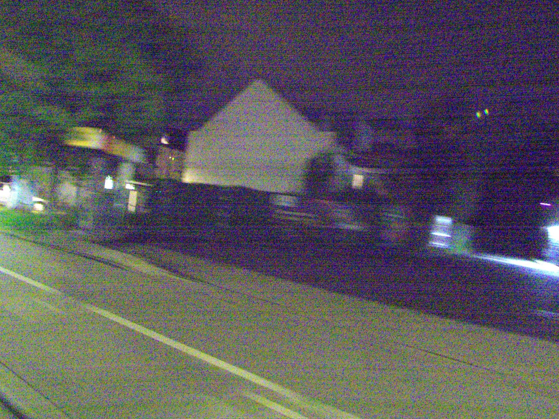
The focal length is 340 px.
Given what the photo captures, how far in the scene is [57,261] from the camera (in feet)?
21.4

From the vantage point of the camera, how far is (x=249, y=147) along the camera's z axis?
67.5 feet

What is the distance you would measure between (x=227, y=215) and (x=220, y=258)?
4143 millimetres

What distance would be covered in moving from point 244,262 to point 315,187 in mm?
10309

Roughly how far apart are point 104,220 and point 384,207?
34.1 ft

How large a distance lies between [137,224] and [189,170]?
1083cm

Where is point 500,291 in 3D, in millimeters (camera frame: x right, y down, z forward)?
(5523, 1967, 8726)

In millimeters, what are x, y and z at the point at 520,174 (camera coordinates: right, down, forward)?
(22976, -3196, 33585)

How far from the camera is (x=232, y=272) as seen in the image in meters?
7.21

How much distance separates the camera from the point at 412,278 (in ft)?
29.3

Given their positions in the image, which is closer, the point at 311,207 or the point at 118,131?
the point at 118,131

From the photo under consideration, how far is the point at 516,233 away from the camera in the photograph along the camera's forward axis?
122 ft

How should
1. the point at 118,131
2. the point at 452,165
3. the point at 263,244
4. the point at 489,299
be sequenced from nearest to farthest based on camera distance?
the point at 489,299 → the point at 118,131 → the point at 263,244 → the point at 452,165

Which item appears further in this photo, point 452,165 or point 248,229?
point 452,165

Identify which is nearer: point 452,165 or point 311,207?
point 311,207

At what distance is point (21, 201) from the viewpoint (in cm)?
1433

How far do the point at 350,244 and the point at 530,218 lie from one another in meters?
32.4

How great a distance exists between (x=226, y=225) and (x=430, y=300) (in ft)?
25.6

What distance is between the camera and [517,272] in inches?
553

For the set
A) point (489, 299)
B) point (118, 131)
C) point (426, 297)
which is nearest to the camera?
point (426, 297)

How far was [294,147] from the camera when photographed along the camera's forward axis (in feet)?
62.6

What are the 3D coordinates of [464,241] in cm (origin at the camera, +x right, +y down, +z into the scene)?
(1340, 224, 2531)

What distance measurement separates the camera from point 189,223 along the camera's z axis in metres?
12.7
